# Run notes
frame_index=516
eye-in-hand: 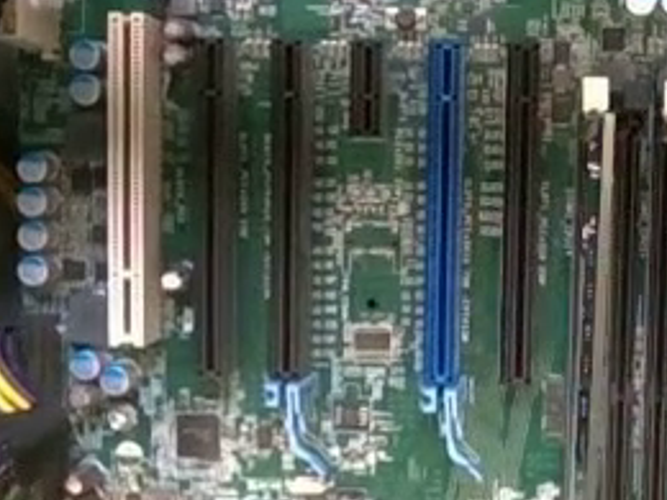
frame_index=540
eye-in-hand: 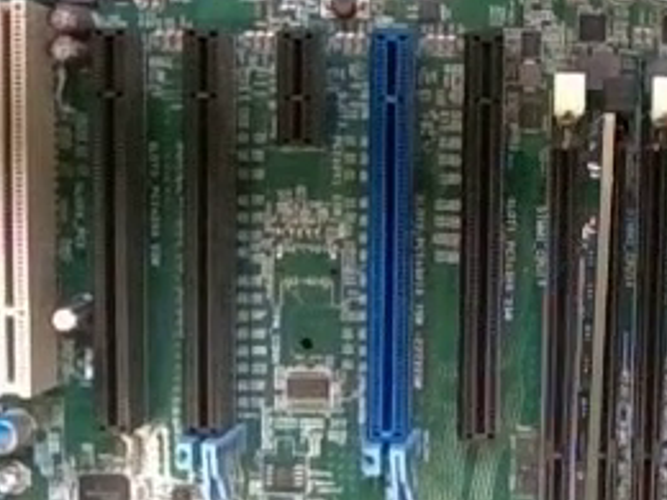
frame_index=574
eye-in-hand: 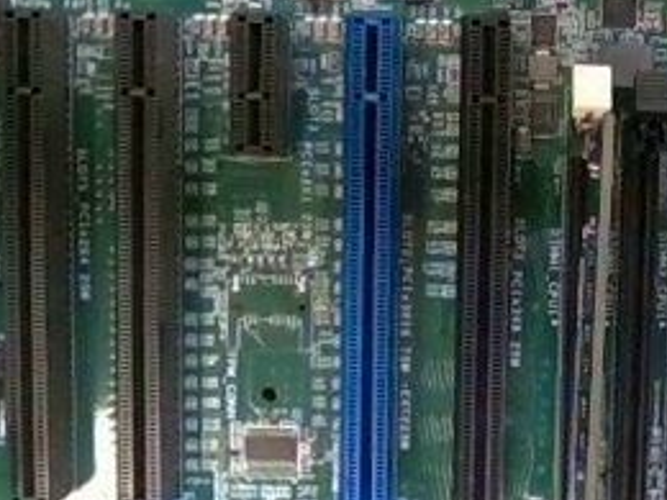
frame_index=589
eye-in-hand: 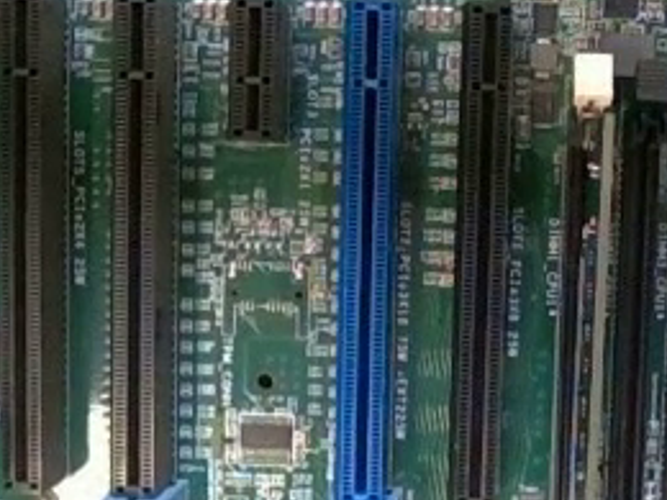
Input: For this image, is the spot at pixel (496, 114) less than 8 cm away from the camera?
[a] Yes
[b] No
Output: [b] No
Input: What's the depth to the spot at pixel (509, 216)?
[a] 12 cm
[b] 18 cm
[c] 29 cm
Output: [b] 18 cm
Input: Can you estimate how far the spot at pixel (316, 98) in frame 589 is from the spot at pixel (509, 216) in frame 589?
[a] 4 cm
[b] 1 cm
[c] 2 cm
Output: [a] 4 cm
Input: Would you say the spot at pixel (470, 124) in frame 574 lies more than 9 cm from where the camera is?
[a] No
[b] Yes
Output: [b] Yes
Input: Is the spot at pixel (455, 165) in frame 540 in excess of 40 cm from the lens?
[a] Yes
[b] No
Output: [b] No
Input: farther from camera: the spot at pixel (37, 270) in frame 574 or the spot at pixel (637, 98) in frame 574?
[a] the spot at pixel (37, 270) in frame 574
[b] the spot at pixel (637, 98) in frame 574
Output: [a] the spot at pixel (37, 270) in frame 574
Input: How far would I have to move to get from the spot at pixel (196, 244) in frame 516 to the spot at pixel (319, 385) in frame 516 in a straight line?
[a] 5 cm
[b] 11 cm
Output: [a] 5 cm
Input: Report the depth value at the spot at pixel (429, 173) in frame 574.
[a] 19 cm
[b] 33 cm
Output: [a] 19 cm
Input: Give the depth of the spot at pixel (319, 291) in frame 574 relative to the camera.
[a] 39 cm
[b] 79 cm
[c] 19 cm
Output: [c] 19 cm
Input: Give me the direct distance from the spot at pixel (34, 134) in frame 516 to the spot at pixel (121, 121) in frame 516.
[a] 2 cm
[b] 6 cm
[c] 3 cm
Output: [c] 3 cm
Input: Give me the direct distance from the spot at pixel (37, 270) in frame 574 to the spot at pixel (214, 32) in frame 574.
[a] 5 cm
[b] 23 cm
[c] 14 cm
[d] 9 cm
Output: [a] 5 cm
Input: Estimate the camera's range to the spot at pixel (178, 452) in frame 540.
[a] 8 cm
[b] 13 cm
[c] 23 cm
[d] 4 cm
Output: [c] 23 cm
